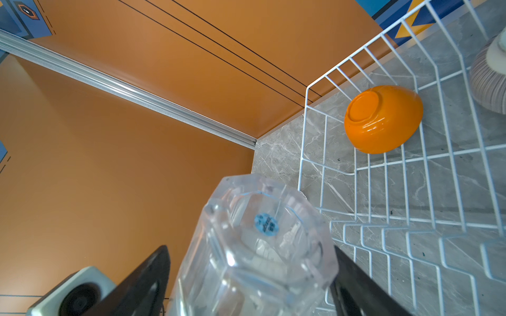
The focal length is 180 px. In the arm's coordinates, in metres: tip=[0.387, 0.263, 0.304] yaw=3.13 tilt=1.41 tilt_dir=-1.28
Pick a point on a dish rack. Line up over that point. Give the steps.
Dish rack: at (429, 247)
Where the gripper would land: (471, 292)
Error right in the picture ≈ -0.011 m
Error up in the picture ≈ 0.047 m
Picture right, in the arm's axes = (cos(yaw), sin(yaw)) = (cos(3.13), sin(3.13)) = (-1.000, 0.012)
Picture up, in the arm's axes = (-sin(yaw), cos(yaw)) = (-0.012, -1.000)
Move = error right × picture right + error up × picture up = -0.011 × (-1.000, 0.012) + 0.047 × (-0.012, -1.000) = (0.010, -0.047) m
Goal = tip + move = (0.387, 0.263) + (0.010, -0.047) = (0.397, 0.216) m
Length of the move = √(0.010² + (-0.047)²) = 0.048 m
Lined up to begin with (within 0.02 m)? 0.048 ≥ 0.02, so no
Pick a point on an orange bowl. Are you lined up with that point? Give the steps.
Orange bowl: at (385, 111)
Where the gripper would land: (471, 292)
Error right in the picture ≈ 0.061 m (measured in the arm's xy plane; from this camera angle, the point appears left of the landing spot)
Error up in the picture ≈ 0.199 m
Picture right, in the arm's axes = (cos(yaw), sin(yaw)) = (cos(3.13), sin(3.13)) = (-1.000, 0.012)
Picture up, in the arm's axes = (-sin(yaw), cos(yaw)) = (-0.012, -1.000)
Move = error right × picture right + error up × picture up = 0.061 × (-1.000, 0.012) + 0.199 × (-0.012, -1.000) = (-0.063, -0.198) m
Goal = tip + move = (0.387, 0.263) + (-0.063, -0.198) = (0.324, 0.065) m
Length of the move = √((-0.063)² + (-0.198)²) = 0.208 m
Lined up (within 0.02 m)? 0.208 ≥ 0.02, so no
